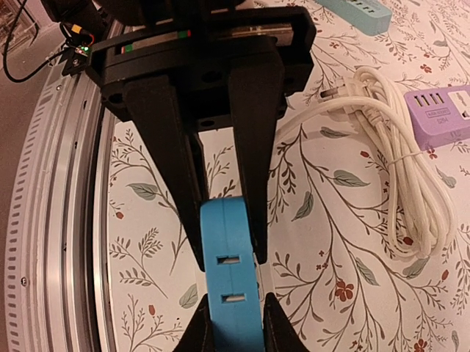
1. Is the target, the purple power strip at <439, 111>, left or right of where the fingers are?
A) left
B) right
B) right
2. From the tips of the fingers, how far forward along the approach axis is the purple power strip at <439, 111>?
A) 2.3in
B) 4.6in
B) 4.6in
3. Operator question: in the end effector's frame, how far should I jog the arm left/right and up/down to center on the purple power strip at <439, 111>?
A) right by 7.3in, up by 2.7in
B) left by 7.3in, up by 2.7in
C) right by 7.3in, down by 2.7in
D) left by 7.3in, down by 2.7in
A) right by 7.3in, up by 2.7in
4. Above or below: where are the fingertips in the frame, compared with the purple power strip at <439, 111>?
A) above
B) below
B) below
